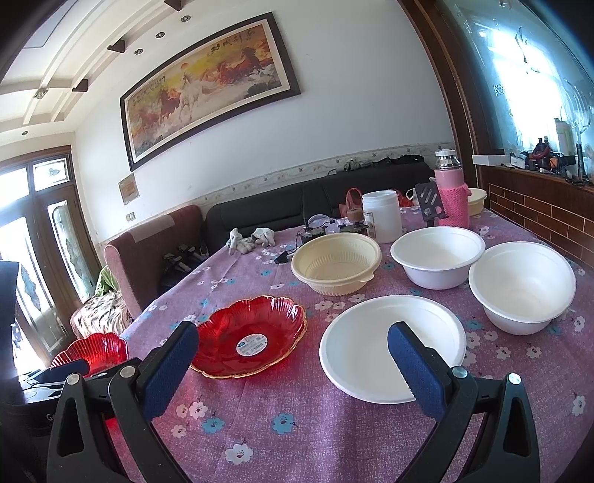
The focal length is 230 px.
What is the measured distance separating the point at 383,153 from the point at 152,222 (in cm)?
183.9

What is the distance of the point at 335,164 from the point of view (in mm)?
1671

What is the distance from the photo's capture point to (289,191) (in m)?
1.63

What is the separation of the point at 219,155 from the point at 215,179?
220 mm

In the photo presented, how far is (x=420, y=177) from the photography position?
1.34 meters

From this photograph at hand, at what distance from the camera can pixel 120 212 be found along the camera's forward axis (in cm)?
217.6

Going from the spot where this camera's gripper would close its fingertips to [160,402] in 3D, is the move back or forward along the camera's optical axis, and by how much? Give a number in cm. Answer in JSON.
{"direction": "back", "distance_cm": 6.7}

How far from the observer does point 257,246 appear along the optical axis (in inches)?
28.28

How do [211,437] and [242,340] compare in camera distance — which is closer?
[211,437]

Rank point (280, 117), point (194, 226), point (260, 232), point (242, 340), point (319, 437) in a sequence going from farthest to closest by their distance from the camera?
1. point (194, 226)
2. point (280, 117)
3. point (260, 232)
4. point (242, 340)
5. point (319, 437)

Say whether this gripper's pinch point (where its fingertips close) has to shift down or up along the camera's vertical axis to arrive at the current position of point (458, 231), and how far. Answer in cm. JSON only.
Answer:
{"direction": "up", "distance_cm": 7.9}

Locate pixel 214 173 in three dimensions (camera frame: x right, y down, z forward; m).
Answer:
(-0.705, -0.741, 1.854)

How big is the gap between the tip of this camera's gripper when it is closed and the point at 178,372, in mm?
72

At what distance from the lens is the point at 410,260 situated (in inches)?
13.09

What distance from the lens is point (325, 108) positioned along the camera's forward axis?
4.965 feet

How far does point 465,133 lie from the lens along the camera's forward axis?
112.2 centimetres

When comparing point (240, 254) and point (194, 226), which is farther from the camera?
point (194, 226)

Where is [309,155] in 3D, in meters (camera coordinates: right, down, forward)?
(0.129, -0.801, 1.686)

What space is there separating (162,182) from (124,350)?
2.21m

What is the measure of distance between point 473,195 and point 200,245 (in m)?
1.79

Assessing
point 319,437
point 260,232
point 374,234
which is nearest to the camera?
point 319,437

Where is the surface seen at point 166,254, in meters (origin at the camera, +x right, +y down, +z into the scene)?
(-0.892, -0.016, 1.438)

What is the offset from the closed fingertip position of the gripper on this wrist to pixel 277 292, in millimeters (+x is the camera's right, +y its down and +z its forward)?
(-29, 26, 270)

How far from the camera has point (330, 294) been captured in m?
0.34

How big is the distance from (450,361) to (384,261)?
0.929ft

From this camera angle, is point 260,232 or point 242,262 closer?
point 242,262

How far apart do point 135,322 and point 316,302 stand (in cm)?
39.3
